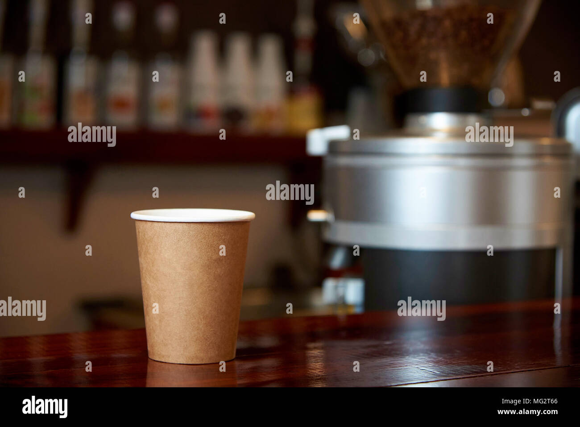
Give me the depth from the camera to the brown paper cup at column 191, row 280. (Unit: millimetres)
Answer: About 686 mm.
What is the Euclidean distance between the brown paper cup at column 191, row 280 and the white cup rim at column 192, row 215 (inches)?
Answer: Straight line: 2.9 in.
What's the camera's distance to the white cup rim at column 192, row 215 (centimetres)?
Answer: Looks like 74.9 cm.
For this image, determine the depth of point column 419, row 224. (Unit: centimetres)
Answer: It's 99.3 cm away.
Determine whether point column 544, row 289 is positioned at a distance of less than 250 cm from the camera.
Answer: yes
